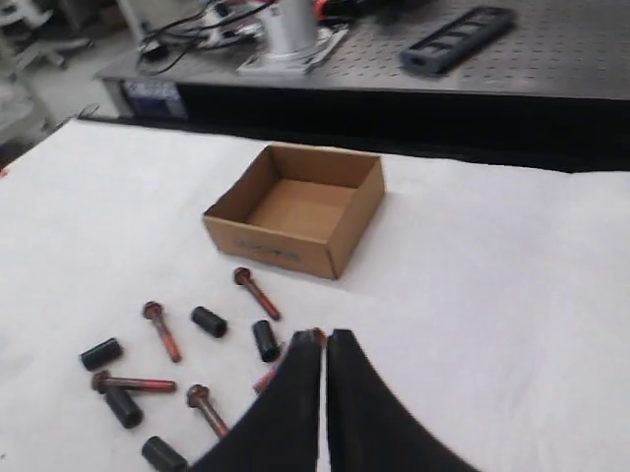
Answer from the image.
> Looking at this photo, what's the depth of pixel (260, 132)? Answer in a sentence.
The camera sees pixel (260, 132) at a depth of 71.4 cm.
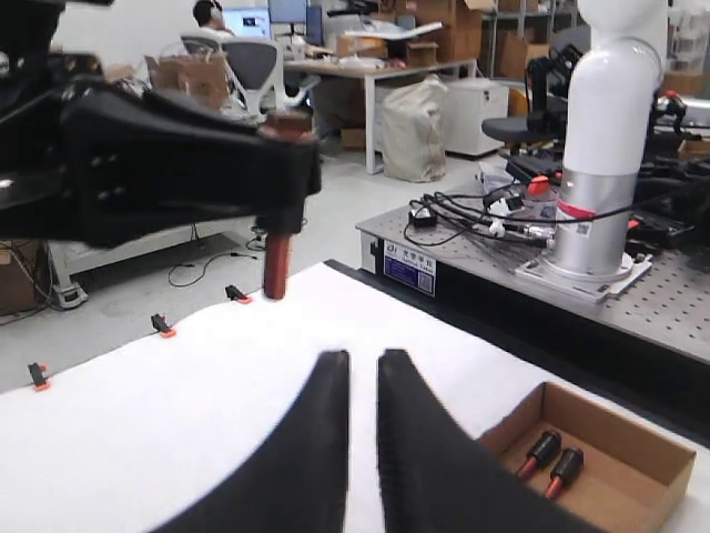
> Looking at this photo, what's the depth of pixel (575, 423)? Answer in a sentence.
The camera sees pixel (575, 423) at a depth of 55.4 cm.
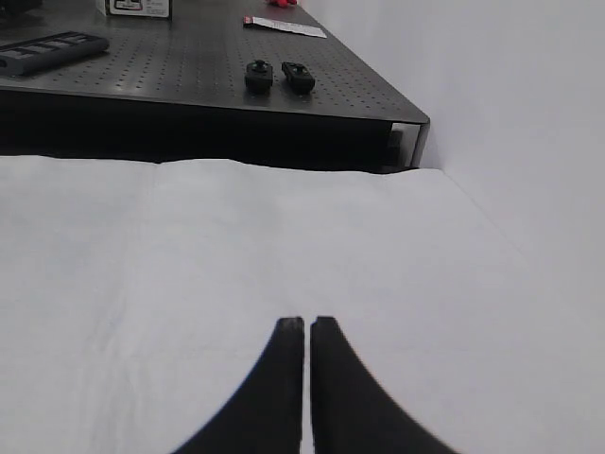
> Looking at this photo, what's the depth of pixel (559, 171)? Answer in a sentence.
The camera sees pixel (559, 171) at a depth of 46.4 cm.
